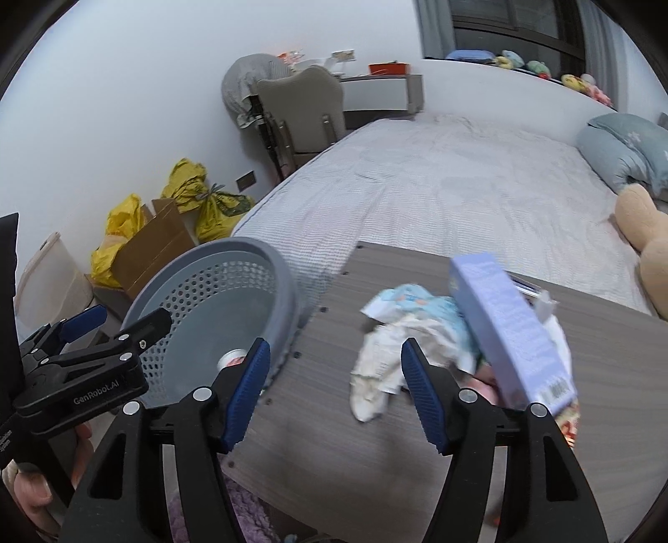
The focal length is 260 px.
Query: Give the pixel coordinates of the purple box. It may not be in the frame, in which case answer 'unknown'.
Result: <507, 330>
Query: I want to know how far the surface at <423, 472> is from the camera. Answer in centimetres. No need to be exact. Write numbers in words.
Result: fifteen centimetres
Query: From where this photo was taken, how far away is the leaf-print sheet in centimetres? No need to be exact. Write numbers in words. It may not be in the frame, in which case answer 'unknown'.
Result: unknown
